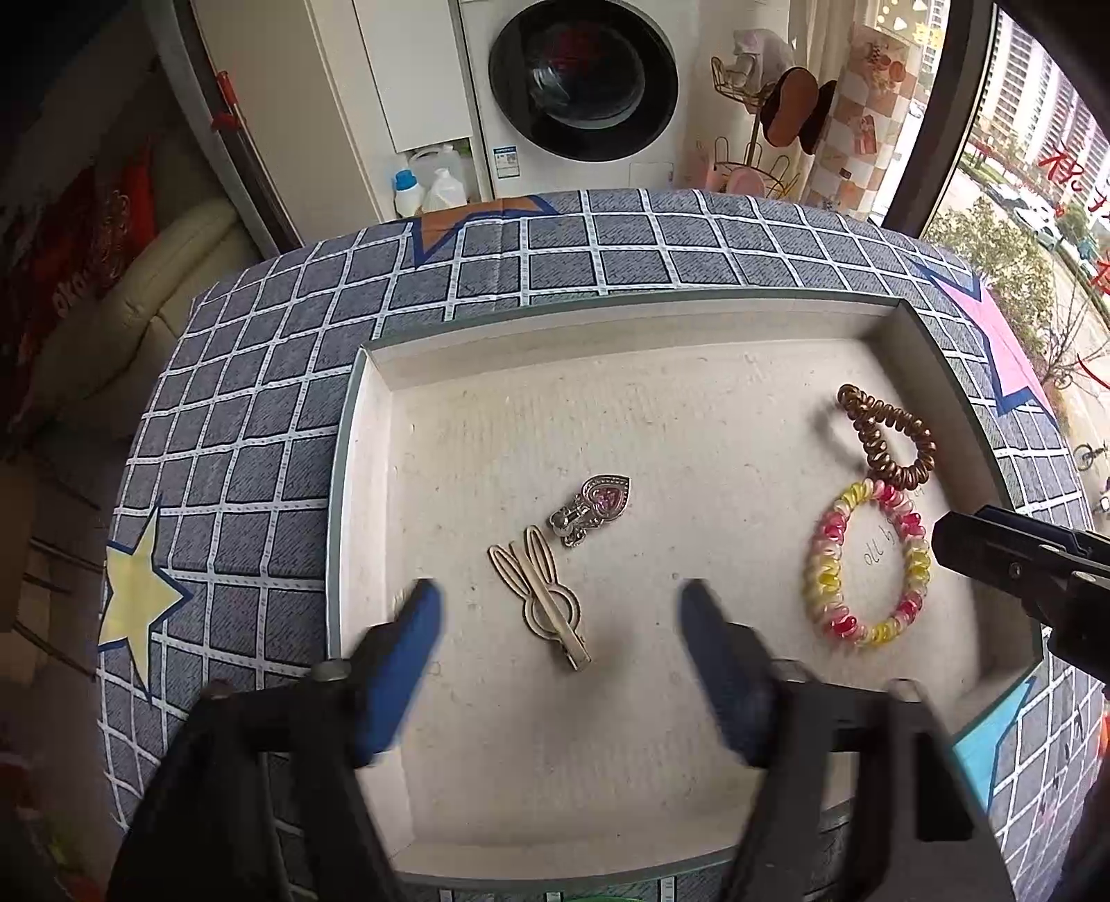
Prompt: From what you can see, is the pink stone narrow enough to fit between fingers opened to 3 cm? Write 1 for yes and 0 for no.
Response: 1

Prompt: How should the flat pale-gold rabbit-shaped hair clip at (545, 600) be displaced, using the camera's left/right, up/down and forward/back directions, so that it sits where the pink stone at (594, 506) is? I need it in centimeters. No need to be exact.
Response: Right by 2 cm, then up by 3 cm, then forward by 1 cm

